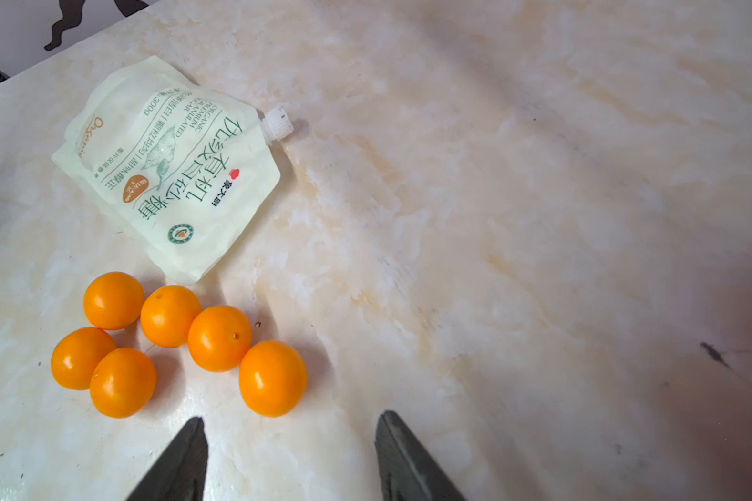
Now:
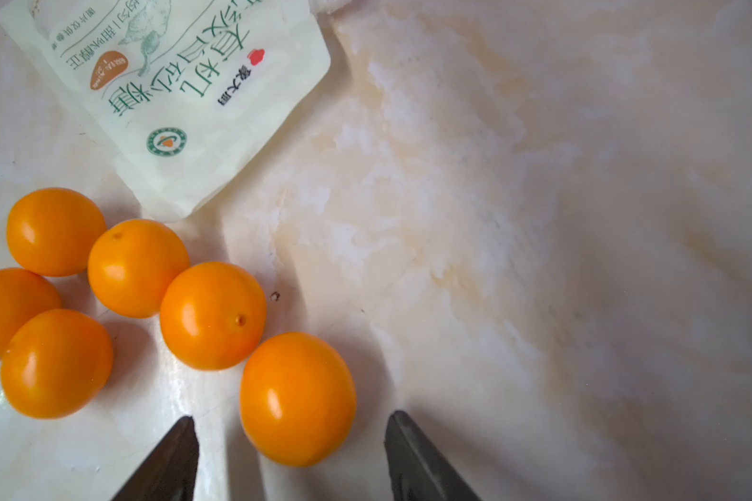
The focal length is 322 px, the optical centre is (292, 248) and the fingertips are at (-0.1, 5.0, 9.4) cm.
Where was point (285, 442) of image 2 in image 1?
[266, 402]
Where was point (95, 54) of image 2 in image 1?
[125, 177]
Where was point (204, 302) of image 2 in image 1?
[214, 328]
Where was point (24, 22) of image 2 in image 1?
[73, 160]
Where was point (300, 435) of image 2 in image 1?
[275, 397]
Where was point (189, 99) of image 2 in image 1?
[192, 203]
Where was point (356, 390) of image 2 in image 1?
[307, 369]
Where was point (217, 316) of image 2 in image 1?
[222, 335]
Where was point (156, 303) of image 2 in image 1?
[184, 336]
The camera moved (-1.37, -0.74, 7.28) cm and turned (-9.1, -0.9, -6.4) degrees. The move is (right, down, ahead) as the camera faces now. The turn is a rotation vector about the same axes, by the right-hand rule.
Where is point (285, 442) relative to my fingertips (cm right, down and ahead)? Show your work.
In image 1: (266, 402)
Lens distortion: small
Corrected for the turn = (266, 402) rotated by (9.1, 0.9, 6.4) degrees = (259, 340)
Parallax in y = 340 - 442 = -102 px
Pixels from centre = 340 - 248 = 92 px
Depth = (focal length * move down - pixels from centre * move ahead) / parallax = (322 * (-0.74) - 92 * 7.28) / (-102) = (-238.28 - 669.76) / (-102) = -908.04 / (-102) = 8.9 cm
Right of the camera: about -0.2 cm
Down from the camera: about 5.0 cm
From the fingertips = (right, down, depth) - fingertips = (-0.2, 5.0, 8.9) - (-0.1, 5.0, 9.4) = (-0.1, 0.0, -0.5) cm
Would the fingertips close on that exact spot? yes
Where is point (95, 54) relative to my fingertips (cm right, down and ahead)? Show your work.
In image 1: (125, 177)
Lens distortion: small, but non-square pixels can throw off triangulation
Depth: about 18.0 cm
Right of the camera: about -11.0 cm
Down from the camera: about -10.2 cm
From the fingertips = (right, down, depth) - fingertips = (-11.0, -10.2, 18.0) - (-0.1, 5.0, 9.4) = (-10.9, -15.2, 8.6) cm
Would the fingertips close on that exact spot? no
